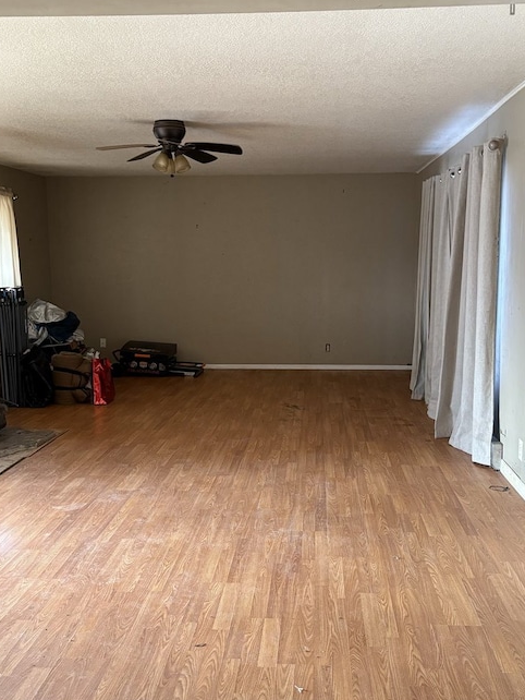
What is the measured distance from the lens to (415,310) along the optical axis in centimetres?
760

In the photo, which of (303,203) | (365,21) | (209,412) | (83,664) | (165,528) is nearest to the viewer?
(83,664)

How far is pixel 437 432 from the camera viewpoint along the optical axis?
16.7 ft

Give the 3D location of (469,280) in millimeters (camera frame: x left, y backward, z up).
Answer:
(-1527, -4640, 508)

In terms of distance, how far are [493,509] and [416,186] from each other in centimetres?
516

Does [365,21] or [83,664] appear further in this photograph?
[365,21]

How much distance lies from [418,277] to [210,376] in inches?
110

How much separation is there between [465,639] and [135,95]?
360 centimetres

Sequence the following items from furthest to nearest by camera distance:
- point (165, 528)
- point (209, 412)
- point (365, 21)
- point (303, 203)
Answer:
point (303, 203)
point (209, 412)
point (165, 528)
point (365, 21)

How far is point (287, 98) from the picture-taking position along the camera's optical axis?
418 cm

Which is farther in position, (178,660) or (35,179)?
(35,179)

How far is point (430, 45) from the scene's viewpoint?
3069mm

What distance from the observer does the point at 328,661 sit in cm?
227

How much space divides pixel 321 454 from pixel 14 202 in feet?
16.2

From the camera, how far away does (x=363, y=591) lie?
2.75 metres

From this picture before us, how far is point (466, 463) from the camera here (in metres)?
4.43

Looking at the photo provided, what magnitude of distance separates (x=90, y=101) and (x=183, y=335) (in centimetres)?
435

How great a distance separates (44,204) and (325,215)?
362 centimetres

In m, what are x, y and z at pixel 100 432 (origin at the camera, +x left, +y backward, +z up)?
(1.38, -5.46, -0.70)

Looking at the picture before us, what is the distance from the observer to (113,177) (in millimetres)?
8229

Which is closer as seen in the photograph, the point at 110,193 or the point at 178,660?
the point at 178,660

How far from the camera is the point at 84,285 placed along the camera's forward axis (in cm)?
849

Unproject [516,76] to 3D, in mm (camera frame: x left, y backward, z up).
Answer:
(-1478, -3671, 1584)
